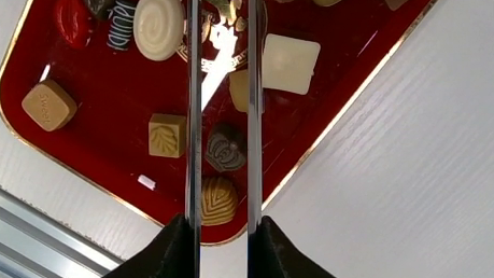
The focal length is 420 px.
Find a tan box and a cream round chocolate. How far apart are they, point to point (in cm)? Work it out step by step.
Tan box: at (166, 129), depth ~ 23.8 cm
Cream round chocolate: at (158, 19), depth ~ 21.8 cm
Offset in the image plane ~ 5.5 cm
Depth offset = 23.8 - 21.8 = 2.0 cm
Straight-line distance = sqrt(offset in the image plane**2 + depth offset**2) = sqrt(5.5**2 + 2.0**2) = 5.9 cm
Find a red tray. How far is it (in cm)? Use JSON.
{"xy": [117, 89], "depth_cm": 24.7}
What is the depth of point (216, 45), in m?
0.230
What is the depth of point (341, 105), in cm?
22.2
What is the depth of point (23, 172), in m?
0.281
